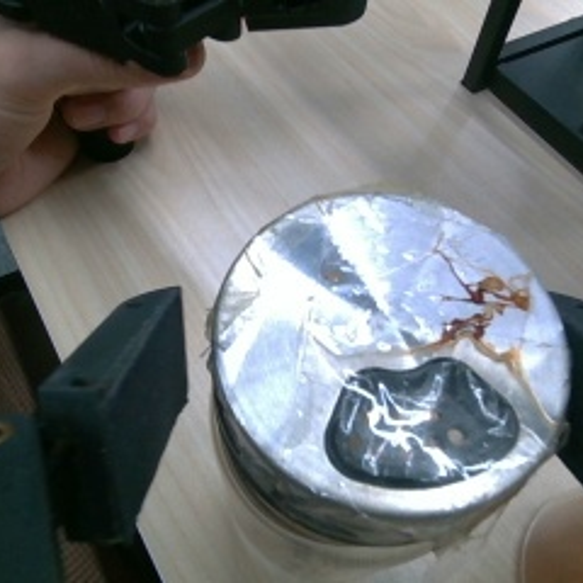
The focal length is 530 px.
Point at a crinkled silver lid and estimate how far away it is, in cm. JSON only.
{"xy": [387, 353], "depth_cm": 7.2}
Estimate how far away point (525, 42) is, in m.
0.281
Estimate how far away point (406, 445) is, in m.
0.081
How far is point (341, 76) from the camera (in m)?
0.279
